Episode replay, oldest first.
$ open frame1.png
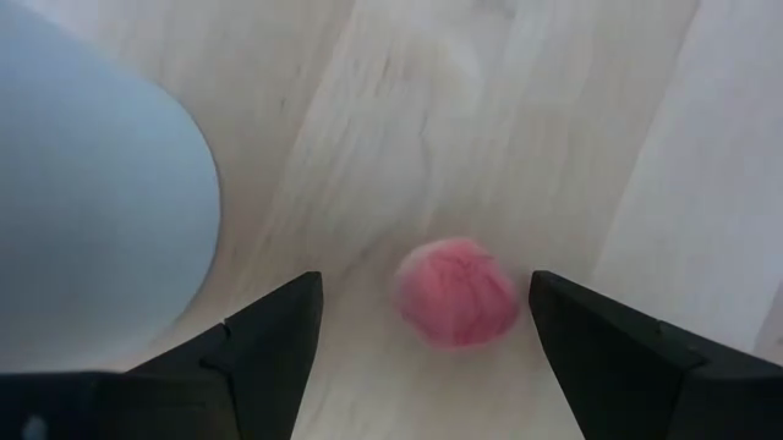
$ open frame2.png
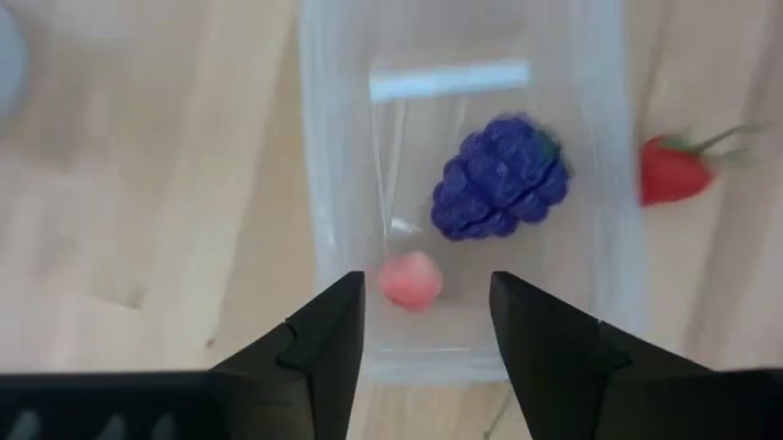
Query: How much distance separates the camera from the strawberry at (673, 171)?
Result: 6.6 inches
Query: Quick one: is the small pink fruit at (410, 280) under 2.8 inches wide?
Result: yes
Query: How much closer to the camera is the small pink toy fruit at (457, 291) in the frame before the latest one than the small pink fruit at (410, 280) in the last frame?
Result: 2.8 inches
